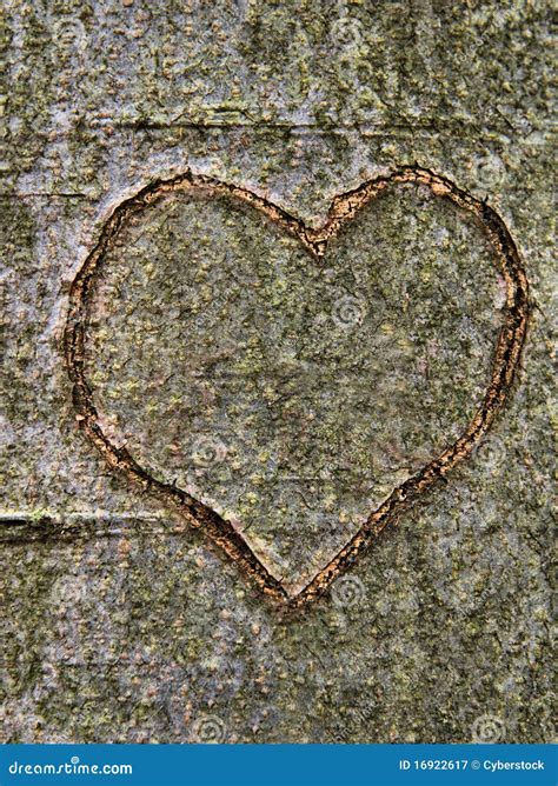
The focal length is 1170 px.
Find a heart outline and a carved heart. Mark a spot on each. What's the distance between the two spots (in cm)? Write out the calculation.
Heart outline: pixel (314, 250), depth ~ 38.1 cm
Carved heart: pixel (291, 353), depth ~ 38.2 cm
Gap across the image ~ 3.5 cm
Depth gap = 38.2 - 38.1 = 0.1 cm
Distance = sqrt(gap across the image**2 + depth gap**2) = sqrt(3.5**2 + 0.1**2) = 3.5 cm
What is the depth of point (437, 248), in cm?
38.3
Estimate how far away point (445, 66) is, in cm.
38.1
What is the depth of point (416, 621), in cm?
38.0
